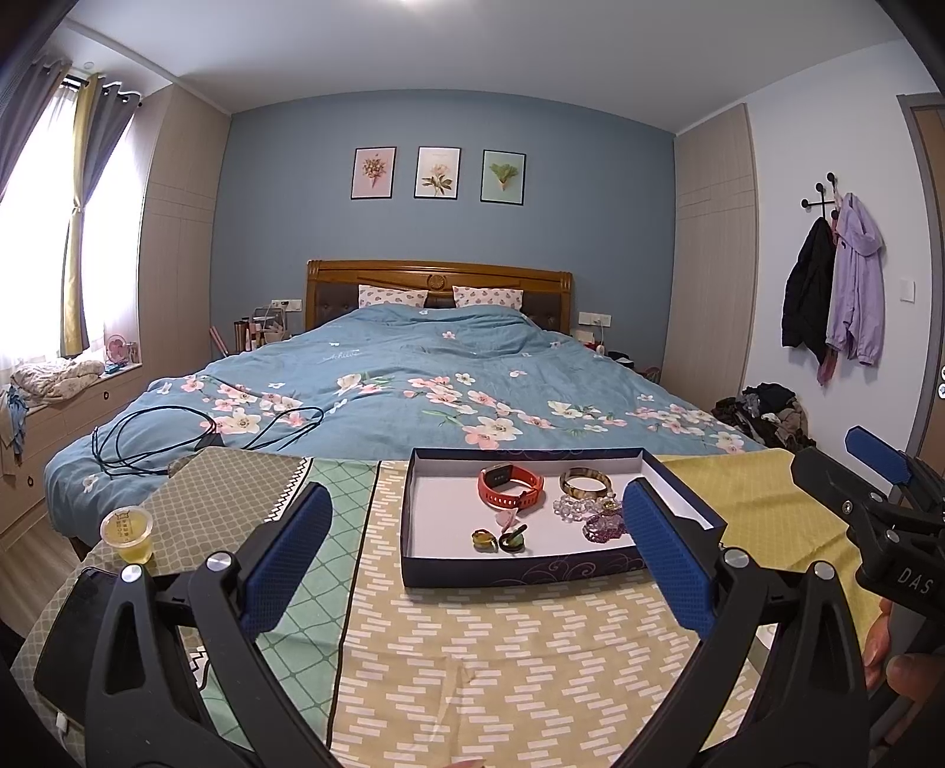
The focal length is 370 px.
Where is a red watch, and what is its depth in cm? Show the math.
Position in the image: (497, 475)
Edge pixels: (478, 476), (538, 497)
Span in pixels = √((538 - 478)² + (497 - 476)²) = 64 px
True span ≈ 6.6 cm
Depth = focal length · true span / span in pixels = 370 · 6.6 / 64 = 38.2 cm
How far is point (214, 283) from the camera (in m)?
2.229
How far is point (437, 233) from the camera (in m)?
2.296
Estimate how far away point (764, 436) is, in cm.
124.8
